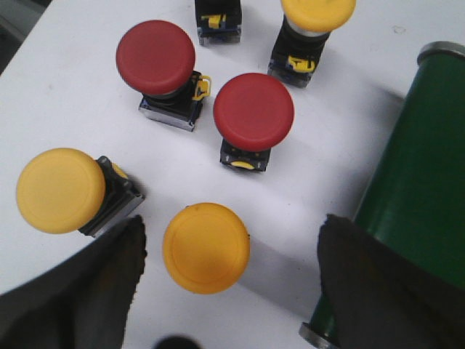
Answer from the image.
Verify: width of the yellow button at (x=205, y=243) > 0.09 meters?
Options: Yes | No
No
